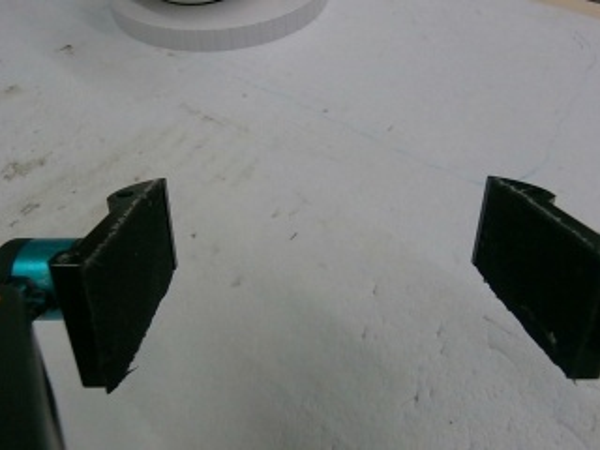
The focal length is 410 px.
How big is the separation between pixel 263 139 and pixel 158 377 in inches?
5.03

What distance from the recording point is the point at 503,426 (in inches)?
5.37

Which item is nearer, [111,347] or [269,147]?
[111,347]

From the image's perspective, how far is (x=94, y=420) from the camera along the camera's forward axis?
13.6 centimetres

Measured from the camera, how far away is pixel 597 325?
2.87 inches

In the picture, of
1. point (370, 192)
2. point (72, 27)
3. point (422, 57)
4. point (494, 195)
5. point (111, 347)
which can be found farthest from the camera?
point (72, 27)

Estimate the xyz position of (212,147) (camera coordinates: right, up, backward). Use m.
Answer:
(-0.046, 0.041, -0.214)

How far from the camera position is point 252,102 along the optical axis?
0.773 ft

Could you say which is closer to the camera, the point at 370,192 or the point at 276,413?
the point at 276,413

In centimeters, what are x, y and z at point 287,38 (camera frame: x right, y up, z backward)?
(-0.8, 12.8, -27.8)

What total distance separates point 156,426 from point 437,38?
281mm

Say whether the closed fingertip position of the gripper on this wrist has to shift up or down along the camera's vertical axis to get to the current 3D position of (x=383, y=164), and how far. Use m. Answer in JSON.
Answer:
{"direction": "up", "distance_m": 0.037}

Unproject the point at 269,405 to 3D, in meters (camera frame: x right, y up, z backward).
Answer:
(-0.011, -0.062, -0.139)

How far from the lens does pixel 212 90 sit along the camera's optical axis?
0.794 feet

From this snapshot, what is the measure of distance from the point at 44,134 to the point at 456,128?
22.6 centimetres

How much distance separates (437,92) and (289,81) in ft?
0.291

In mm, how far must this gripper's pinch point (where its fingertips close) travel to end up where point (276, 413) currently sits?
65

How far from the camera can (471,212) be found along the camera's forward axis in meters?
0.190

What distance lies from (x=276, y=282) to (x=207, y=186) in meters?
0.063

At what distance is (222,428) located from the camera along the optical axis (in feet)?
0.438

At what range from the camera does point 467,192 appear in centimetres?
19.7

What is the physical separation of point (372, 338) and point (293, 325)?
0.030 metres

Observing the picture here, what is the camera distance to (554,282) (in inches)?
3.19

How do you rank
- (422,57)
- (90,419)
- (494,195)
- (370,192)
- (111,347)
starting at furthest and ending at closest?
(422,57) > (370,192) > (90,419) > (494,195) > (111,347)

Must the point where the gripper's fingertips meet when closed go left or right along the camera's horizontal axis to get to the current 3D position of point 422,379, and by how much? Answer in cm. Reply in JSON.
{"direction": "right", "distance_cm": 3.7}

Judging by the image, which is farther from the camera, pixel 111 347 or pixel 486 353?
pixel 486 353

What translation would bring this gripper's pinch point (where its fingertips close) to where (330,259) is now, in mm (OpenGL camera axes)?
(7, -8, -62)
